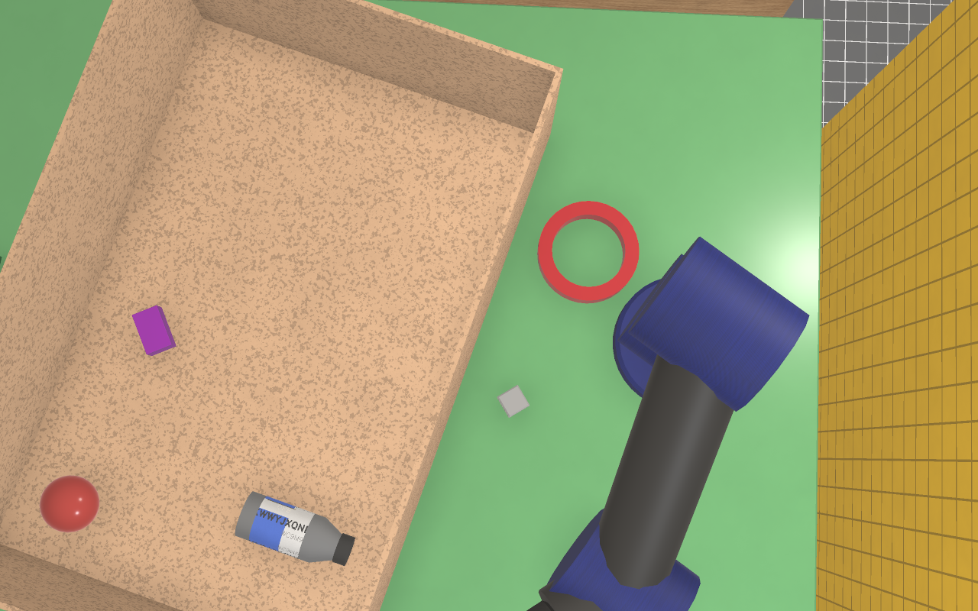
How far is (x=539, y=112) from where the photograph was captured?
3.925ft

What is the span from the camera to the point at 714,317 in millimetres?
969

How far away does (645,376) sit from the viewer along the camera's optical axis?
1213mm

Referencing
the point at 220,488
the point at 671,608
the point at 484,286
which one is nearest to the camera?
the point at 484,286

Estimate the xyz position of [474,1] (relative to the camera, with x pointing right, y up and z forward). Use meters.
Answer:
(-0.019, 0.388, 1.526)

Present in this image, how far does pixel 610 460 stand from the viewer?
4.059 ft

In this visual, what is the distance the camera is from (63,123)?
3.460ft

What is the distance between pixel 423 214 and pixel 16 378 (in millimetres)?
434

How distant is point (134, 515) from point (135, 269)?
0.840 ft

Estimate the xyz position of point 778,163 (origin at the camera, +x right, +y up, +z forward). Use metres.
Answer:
(0.308, 0.151, 1.276)

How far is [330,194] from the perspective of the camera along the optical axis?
126.8cm

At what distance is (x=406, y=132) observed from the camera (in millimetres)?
1277

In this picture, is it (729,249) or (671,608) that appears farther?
(729,249)

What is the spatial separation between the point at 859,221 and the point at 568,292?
513mm

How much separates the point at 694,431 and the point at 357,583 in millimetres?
406

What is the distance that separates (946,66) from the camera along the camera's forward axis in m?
1.27

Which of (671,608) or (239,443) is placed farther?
(239,443)
